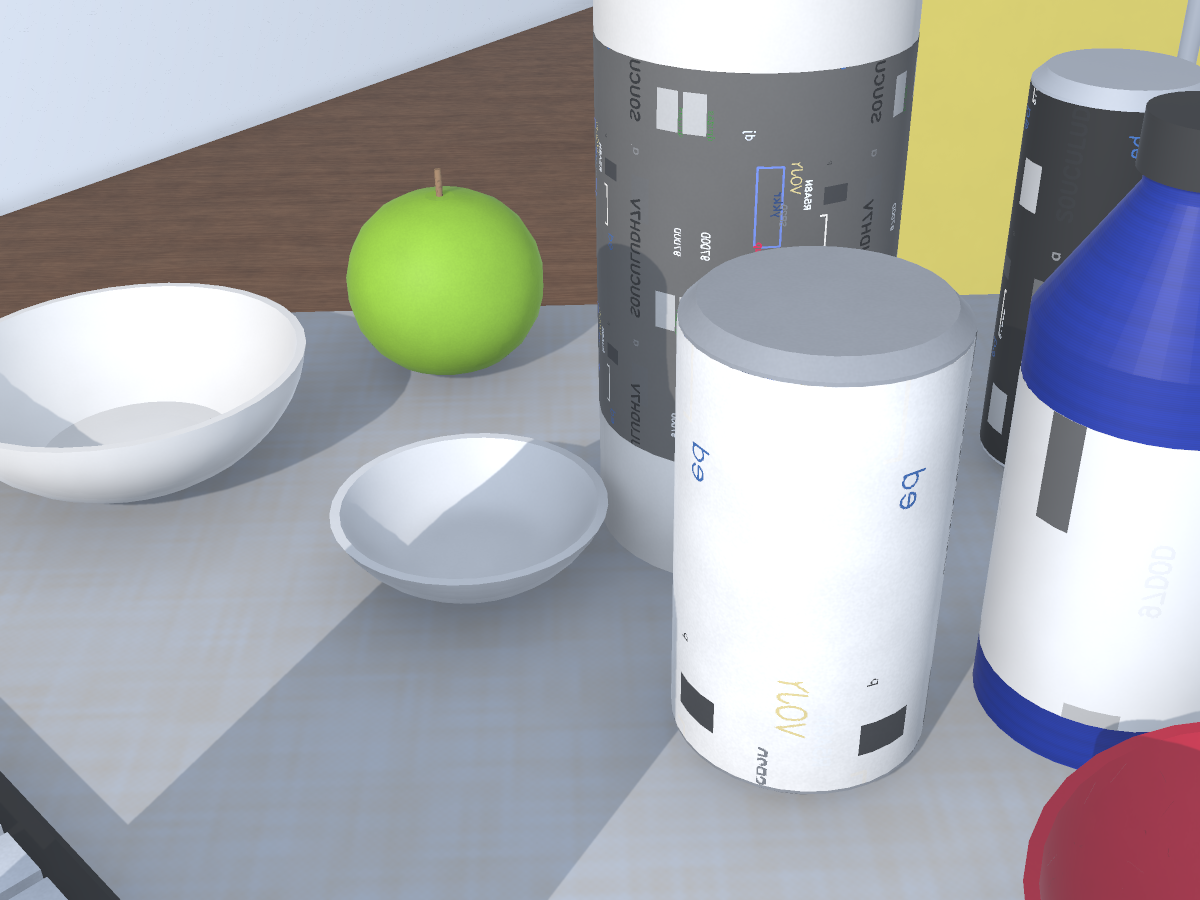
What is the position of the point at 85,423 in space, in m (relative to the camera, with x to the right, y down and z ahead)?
(-0.186, -0.010, 0.507)

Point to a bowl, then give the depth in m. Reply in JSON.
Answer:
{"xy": [141, 388], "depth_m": 0.522}

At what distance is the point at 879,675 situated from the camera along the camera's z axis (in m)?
0.328

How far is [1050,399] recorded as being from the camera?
32.0 cm

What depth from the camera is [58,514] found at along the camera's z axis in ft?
1.520

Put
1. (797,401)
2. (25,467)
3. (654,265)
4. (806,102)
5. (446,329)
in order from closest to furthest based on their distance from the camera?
(797,401), (806,102), (654,265), (25,467), (446,329)

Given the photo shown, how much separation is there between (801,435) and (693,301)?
0.136 ft

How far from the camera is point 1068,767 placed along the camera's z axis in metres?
0.356

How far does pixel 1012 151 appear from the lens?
6.970 feet

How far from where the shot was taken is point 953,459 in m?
0.312

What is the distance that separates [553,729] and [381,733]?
0.045 metres

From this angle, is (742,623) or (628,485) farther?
(628,485)

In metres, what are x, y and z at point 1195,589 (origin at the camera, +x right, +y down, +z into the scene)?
(0.137, 0.032, 0.323)

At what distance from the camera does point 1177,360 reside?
11.70 inches

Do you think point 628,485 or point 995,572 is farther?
point 628,485

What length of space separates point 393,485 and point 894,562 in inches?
7.49

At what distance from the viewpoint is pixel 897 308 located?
12.04 inches
